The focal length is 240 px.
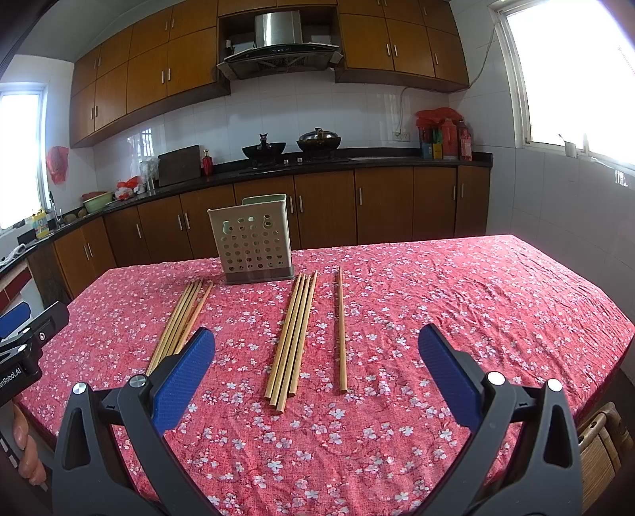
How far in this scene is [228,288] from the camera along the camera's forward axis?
16.89 inches

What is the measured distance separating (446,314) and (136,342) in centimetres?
46.3

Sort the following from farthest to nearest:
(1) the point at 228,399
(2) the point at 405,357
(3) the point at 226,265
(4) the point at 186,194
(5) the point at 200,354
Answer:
(4) the point at 186,194 → (3) the point at 226,265 → (2) the point at 405,357 → (1) the point at 228,399 → (5) the point at 200,354

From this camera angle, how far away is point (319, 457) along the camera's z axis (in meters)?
0.154

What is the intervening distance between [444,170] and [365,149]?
73.5 centimetres

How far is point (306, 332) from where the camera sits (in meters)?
0.308

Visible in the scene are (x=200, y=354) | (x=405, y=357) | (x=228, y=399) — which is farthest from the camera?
(x=405, y=357)

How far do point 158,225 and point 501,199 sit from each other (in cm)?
256.9

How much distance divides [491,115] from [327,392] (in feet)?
7.111

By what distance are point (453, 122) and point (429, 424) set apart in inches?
85.34

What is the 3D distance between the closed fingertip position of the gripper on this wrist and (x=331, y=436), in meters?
0.127

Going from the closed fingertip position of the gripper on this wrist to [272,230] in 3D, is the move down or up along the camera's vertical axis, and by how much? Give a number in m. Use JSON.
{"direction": "up", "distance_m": 0.082}

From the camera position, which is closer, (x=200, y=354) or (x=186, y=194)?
(x=200, y=354)

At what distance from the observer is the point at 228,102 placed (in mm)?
1670

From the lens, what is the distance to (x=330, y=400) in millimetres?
210

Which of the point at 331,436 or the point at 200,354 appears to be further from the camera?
the point at 331,436

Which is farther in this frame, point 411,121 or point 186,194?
point 411,121

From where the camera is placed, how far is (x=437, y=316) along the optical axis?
0.305m

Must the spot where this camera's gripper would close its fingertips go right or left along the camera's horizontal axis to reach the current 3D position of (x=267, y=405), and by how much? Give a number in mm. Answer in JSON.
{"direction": "left", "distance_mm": 50}

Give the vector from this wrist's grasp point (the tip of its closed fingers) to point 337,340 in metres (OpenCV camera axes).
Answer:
(0.023, 0.065, 0.160)

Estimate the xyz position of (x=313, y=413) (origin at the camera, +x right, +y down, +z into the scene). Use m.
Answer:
(-0.004, 0.146, 0.197)

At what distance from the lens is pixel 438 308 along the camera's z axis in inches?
12.68

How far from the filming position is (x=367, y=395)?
0.694 feet

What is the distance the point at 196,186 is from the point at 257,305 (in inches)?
53.07

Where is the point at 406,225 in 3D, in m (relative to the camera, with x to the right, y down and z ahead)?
(0.640, -0.231, 1.658)

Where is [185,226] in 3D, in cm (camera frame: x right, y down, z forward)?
(-89.2, -21.6, 147.9)

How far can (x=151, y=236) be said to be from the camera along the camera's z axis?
1.472 meters
